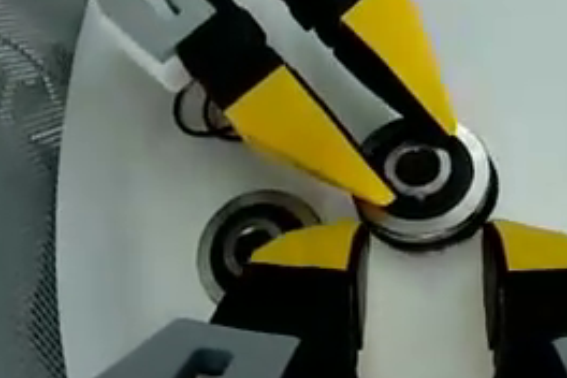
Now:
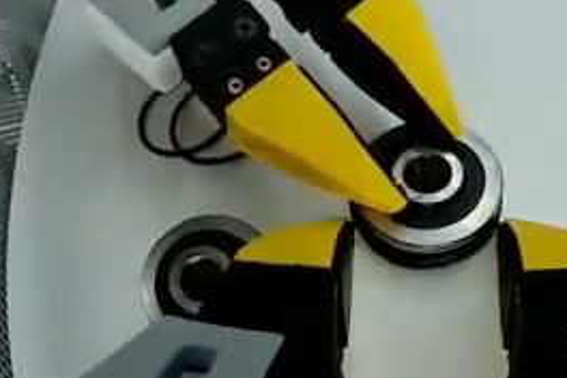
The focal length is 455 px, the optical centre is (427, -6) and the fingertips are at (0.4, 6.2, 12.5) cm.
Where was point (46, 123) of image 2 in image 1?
[86, 121]
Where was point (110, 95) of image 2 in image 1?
[144, 88]
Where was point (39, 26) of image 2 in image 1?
[73, 28]
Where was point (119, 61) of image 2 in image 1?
[137, 64]
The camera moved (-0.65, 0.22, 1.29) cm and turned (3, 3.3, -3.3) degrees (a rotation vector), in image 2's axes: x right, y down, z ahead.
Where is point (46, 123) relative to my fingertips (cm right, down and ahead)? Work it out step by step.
Same point in image 1: (86, 121)
Lens distortion: too large to triangulate
Depth by eye ≈ 14.2 cm
Right of the camera ≈ -16.8 cm
Down from the camera ≈ 5.7 cm
Offset = (right, down, depth) - fingertips = (-16.8, 5.7, 14.2) - (0.4, 6.2, 12.5) = (-17.2, -0.5, 1.7) cm
Between the fingers? no
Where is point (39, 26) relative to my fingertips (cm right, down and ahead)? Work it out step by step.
Same point in image 1: (73, 28)
Lens distortion: too large to triangulate
Depth by eye ≈ 20.6 cm
Right of the camera ≈ -24.1 cm
Down from the camera ≈ 2.0 cm
Offset = (right, down, depth) - fingertips = (-24.1, 2.0, 20.6) - (0.4, 6.2, 12.5) = (-24.5, -4.2, 8.1) cm
Between the fingers? no
